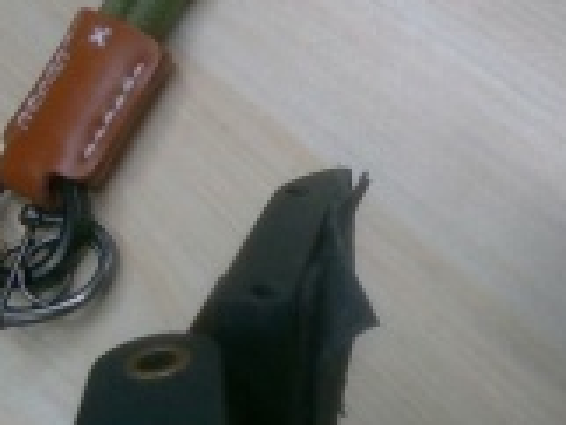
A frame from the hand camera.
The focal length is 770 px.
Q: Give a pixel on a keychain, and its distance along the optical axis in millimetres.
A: (86, 89), 162 mm
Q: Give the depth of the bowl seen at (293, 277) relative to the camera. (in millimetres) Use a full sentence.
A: I don't see any bowl in this image.
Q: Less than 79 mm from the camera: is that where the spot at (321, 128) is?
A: no
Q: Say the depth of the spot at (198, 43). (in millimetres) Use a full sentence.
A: The spot at (198, 43) sits 169 mm from the camera.
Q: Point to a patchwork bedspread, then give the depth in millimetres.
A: I don't see a patchwork bedspread.
